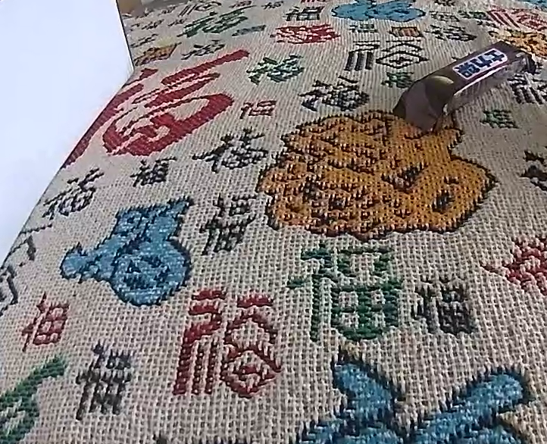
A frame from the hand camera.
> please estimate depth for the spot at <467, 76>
The spot at <467, 76> sits about 203 mm away.
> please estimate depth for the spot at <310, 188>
The spot at <310, 188> sits about 181 mm away.
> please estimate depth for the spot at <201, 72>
The spot at <201, 72> sits about 294 mm away.
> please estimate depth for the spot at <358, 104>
The spot at <358, 104> sits about 229 mm away.
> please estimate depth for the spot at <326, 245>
The spot at <326, 245> sits about 158 mm away.
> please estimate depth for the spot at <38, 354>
The spot at <38, 354> sits about 147 mm away.
